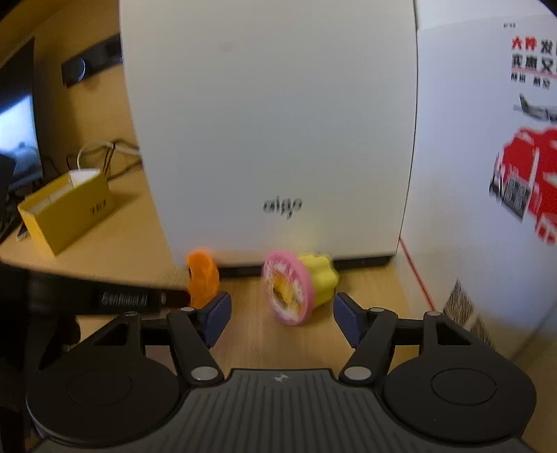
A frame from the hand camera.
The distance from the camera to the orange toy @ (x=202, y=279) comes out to 21.6 centimeters.
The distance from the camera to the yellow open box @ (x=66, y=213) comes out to 36.2 centimeters.
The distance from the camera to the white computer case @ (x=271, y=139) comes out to 18.2 centimeters.
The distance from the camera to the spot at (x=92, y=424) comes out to 3.5 centimeters.
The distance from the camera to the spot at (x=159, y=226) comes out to 35.7 centimeters.
